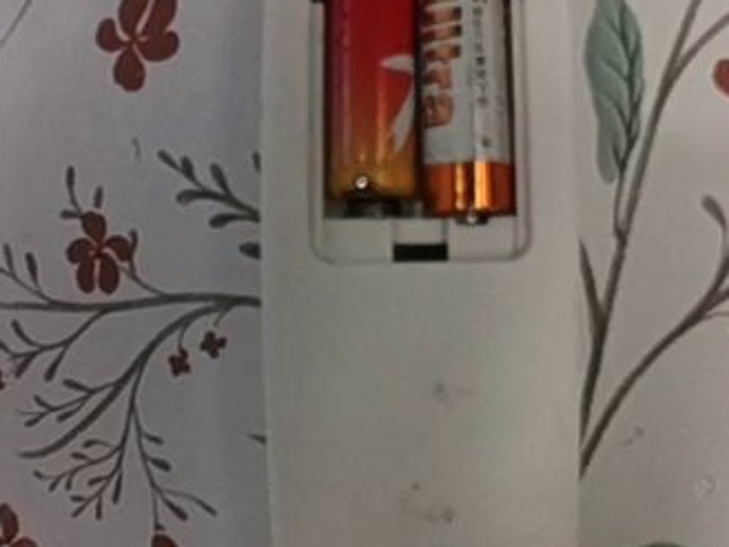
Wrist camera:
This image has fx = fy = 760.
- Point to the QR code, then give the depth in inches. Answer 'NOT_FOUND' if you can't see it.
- NOT_FOUND
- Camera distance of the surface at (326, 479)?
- 3.2 in
